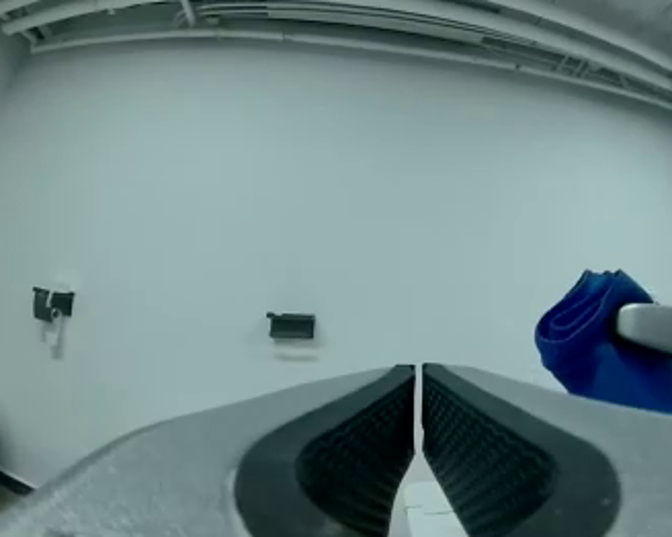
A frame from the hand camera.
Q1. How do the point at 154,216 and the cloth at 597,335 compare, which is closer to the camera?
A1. the cloth at 597,335

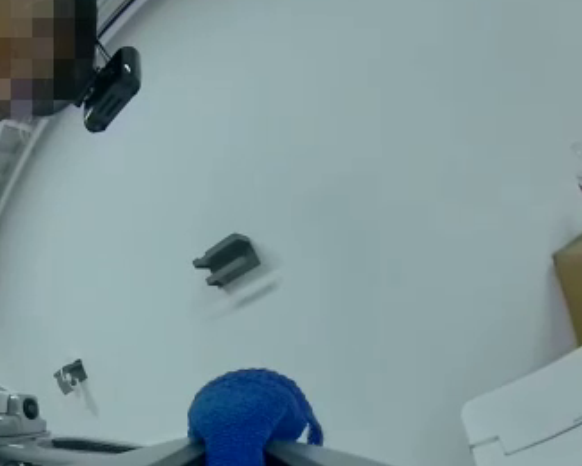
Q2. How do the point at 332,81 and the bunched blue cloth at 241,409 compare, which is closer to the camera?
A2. the bunched blue cloth at 241,409

